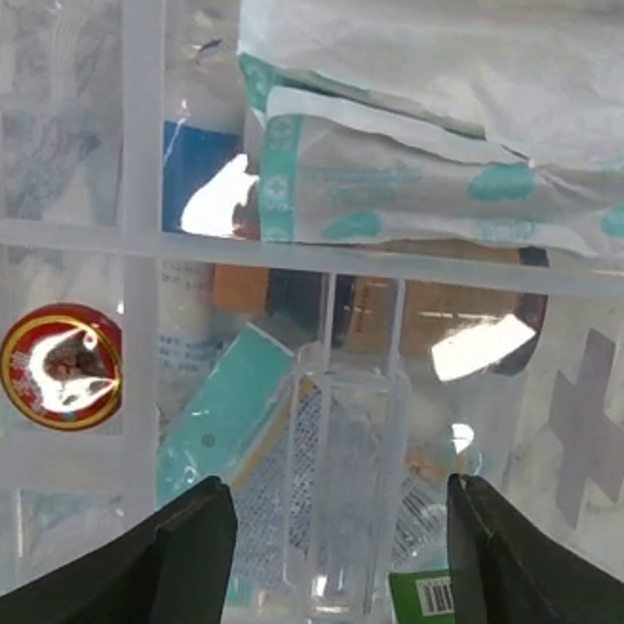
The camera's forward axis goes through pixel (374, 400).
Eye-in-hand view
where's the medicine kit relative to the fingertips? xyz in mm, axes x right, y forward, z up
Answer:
(-1, -9, 51)
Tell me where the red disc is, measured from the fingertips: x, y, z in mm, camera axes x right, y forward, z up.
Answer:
(-55, -2, 28)
